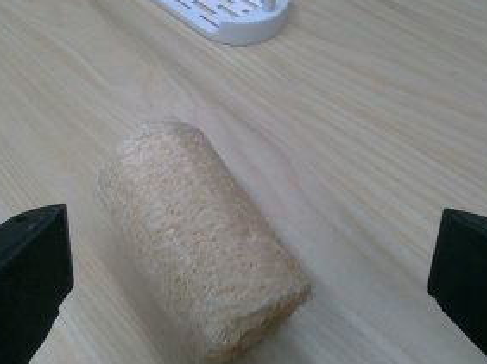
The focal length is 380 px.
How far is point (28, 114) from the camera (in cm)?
20.8
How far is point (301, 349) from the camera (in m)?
0.144
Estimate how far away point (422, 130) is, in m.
0.204
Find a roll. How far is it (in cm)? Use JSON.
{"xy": [202, 238], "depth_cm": 11.7}
